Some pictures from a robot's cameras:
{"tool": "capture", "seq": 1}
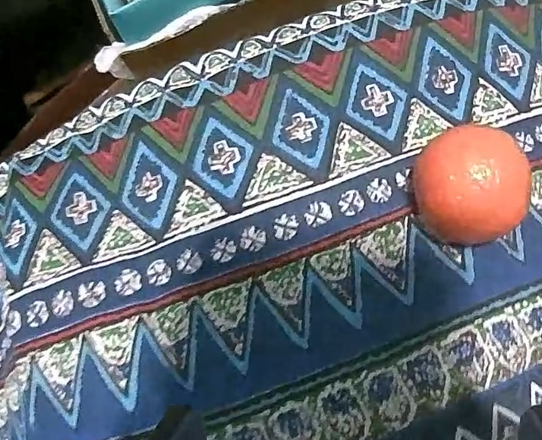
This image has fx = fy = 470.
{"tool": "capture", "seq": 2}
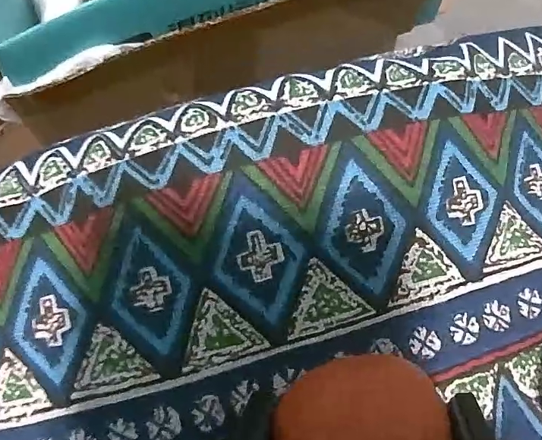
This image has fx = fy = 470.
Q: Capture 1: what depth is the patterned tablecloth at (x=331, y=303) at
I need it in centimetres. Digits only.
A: 17.6
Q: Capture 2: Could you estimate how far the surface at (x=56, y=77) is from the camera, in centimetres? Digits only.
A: 26.5
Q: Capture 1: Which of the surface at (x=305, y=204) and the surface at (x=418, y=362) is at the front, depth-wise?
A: surface at (x=418, y=362)
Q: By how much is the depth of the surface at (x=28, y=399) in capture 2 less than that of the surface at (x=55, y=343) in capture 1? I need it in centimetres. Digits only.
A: 4.6
